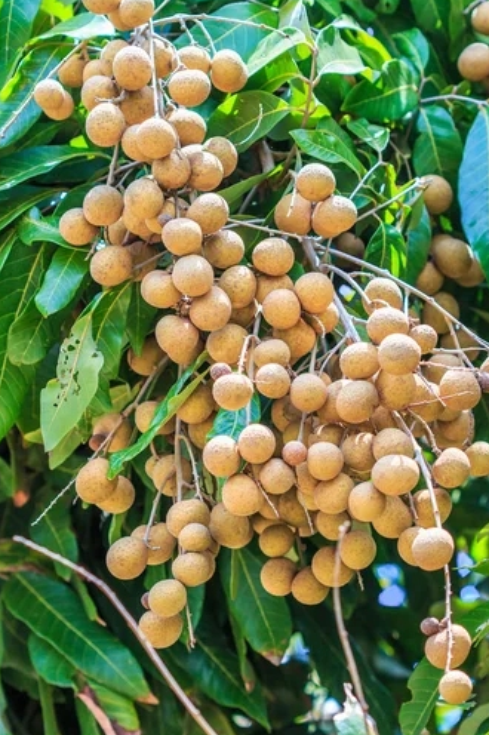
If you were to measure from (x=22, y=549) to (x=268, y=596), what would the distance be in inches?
13.1

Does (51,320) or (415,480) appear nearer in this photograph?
(415,480)

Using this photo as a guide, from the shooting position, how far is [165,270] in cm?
101

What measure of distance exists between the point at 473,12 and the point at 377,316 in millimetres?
717

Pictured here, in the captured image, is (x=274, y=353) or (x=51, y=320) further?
(x=51, y=320)

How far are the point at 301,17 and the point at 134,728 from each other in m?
0.77

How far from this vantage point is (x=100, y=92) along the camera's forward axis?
3.31 feet

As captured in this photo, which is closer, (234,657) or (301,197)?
(301,197)

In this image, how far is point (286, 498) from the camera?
3.21 feet

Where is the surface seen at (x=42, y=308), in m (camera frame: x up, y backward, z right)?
(0.05, -1.05, -0.18)

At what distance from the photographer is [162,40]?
3.41ft

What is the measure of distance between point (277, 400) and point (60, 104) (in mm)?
338

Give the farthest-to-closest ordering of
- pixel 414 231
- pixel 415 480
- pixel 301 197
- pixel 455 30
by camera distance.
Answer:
pixel 455 30 > pixel 414 231 > pixel 301 197 > pixel 415 480

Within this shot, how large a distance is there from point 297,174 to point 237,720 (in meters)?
0.87

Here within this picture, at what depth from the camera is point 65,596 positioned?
1388 mm

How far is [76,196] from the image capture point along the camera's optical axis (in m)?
1.14

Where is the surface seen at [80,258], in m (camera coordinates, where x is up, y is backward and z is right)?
(0.10, -1.08, -0.15)

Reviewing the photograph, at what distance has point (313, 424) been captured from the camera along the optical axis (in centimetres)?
96

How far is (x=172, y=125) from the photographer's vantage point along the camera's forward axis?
0.98 metres

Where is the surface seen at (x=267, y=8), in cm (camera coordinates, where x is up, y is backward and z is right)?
(37, -121, 2)

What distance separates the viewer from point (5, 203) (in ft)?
3.87

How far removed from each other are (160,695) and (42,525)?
0.84ft

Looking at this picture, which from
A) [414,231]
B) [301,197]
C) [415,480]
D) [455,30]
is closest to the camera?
[415,480]
